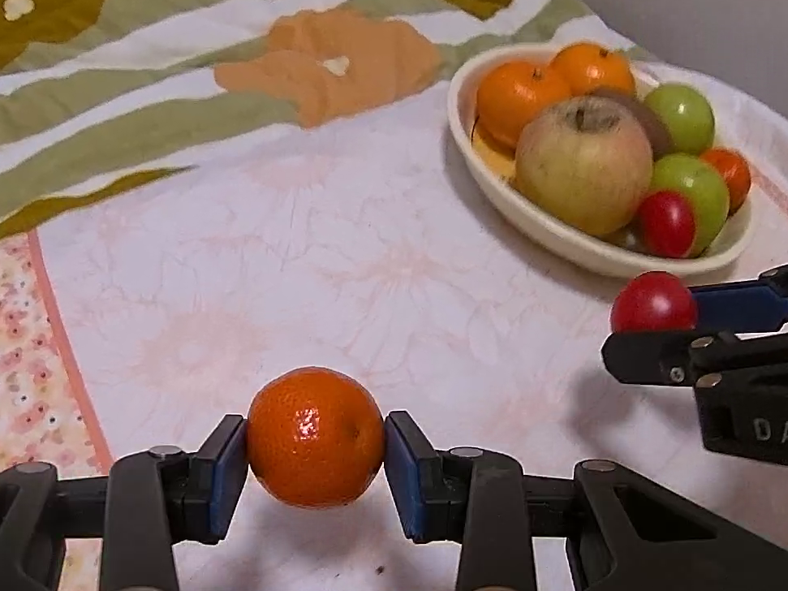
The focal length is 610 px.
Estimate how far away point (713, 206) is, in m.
0.266
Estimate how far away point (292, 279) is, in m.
0.283
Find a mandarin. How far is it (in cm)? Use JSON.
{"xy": [315, 437], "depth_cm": 13.6}
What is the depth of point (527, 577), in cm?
6.7
